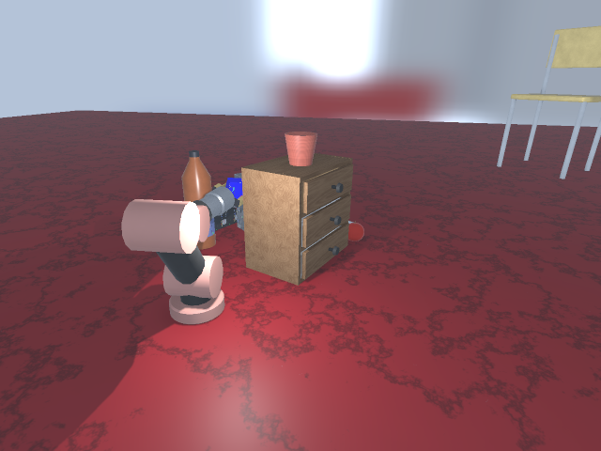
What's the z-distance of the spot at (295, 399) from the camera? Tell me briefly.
626 mm, roughly.
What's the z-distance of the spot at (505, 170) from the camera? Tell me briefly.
2317 mm, roughly.
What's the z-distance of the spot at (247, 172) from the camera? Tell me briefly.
949 mm, roughly.
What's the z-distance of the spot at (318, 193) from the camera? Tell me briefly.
937 mm, roughly.
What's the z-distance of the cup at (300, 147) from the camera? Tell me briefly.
956 mm, roughly.
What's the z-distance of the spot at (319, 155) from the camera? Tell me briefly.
1131 mm, roughly.
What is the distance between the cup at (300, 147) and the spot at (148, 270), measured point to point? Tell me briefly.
Straight line: 561 mm.
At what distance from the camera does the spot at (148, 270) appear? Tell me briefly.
Depth: 1041 mm.
